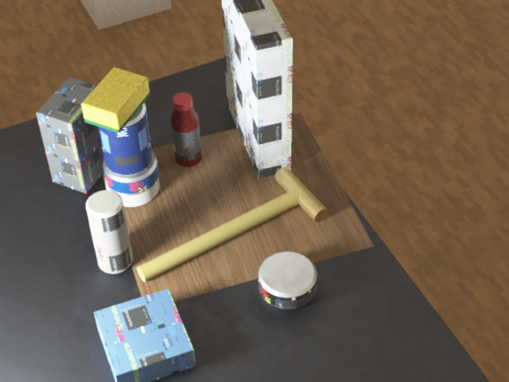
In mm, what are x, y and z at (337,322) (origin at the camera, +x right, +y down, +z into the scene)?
(119, 189, 1397)

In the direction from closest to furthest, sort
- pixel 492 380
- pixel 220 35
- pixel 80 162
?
pixel 80 162 → pixel 492 380 → pixel 220 35

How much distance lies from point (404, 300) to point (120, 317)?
41.0cm

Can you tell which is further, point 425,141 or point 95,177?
point 425,141

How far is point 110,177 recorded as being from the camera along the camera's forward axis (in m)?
1.51

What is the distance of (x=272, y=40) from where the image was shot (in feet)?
4.60

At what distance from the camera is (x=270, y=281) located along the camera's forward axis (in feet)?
4.61

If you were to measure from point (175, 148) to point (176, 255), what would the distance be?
0.22m

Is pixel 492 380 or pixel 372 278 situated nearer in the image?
pixel 372 278

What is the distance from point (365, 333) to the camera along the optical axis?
1.38 meters

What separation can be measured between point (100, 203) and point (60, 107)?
0.20 m

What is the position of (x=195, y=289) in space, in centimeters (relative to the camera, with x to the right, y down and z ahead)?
(-8.8, 14.5, 144.2)

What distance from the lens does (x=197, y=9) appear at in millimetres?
3108

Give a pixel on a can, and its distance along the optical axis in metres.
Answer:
(287, 279), 1.407 metres

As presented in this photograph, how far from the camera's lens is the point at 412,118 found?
8.994 ft

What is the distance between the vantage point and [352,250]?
4.881 ft

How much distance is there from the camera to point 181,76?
1.78 metres

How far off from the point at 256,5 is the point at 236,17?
0.04 m
